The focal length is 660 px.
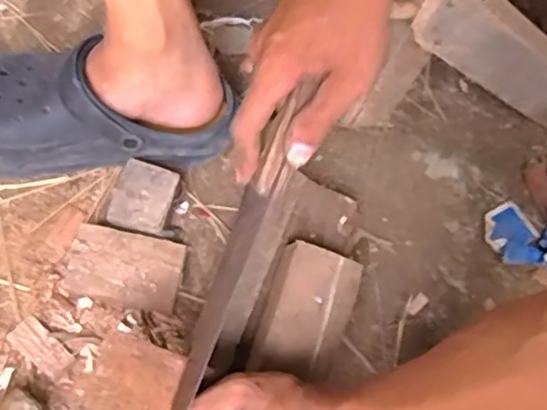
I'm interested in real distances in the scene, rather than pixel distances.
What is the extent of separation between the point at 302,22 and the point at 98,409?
0.901ft

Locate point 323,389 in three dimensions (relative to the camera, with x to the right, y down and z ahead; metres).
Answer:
(0.030, 0.116, 0.421)

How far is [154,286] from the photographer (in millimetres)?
559

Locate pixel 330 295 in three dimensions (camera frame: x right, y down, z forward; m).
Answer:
(0.044, 0.072, 0.535)

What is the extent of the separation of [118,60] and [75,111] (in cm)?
5.6

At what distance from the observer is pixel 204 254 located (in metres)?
0.612

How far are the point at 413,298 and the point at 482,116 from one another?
0.216m

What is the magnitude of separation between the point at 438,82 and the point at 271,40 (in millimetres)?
379

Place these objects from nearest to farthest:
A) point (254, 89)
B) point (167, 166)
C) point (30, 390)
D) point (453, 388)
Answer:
point (453, 388), point (254, 89), point (30, 390), point (167, 166)

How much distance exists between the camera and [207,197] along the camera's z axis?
647mm

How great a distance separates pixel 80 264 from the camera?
0.553 m

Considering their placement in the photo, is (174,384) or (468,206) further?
(468,206)

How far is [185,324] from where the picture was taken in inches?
23.26

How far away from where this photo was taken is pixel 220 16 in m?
0.705

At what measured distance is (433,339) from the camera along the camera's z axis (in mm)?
628

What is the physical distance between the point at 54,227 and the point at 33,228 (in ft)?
0.065

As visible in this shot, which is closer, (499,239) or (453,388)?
(453,388)

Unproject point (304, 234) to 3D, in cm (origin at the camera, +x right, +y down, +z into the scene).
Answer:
(2.6, 2.6, 59.6)

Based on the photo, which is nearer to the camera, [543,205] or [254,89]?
[254,89]

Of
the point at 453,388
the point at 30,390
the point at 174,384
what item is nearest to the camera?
the point at 453,388

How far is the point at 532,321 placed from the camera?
28.0 centimetres

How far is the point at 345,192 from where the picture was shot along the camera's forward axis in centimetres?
63.9

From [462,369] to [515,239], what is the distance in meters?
0.393
